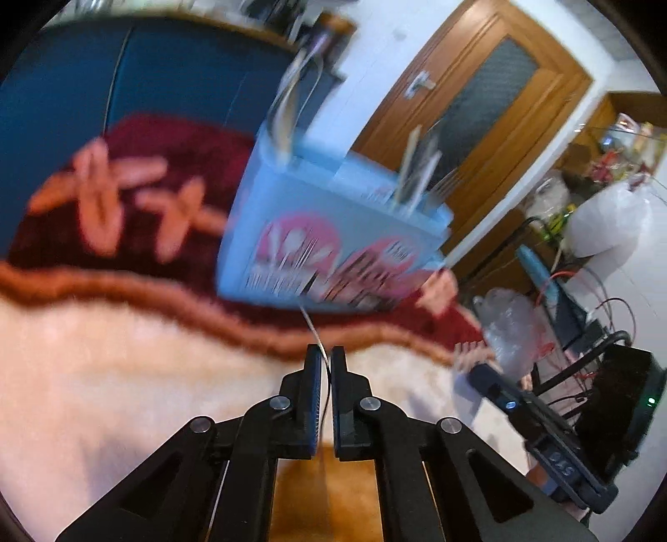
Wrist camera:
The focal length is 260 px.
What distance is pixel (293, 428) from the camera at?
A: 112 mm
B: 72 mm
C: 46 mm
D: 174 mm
B: 72 mm

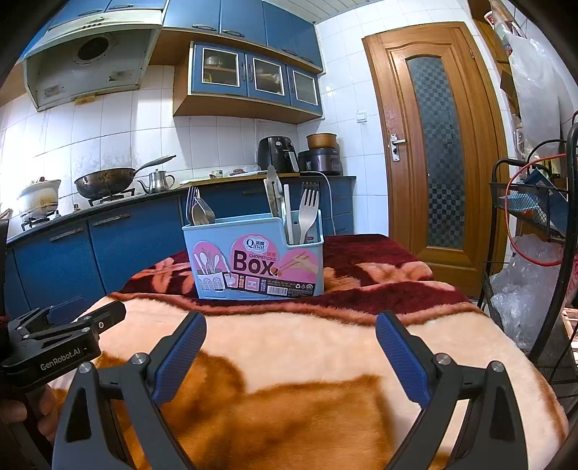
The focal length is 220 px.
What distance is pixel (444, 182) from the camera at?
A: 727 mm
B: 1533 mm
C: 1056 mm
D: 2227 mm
C: 1056 mm

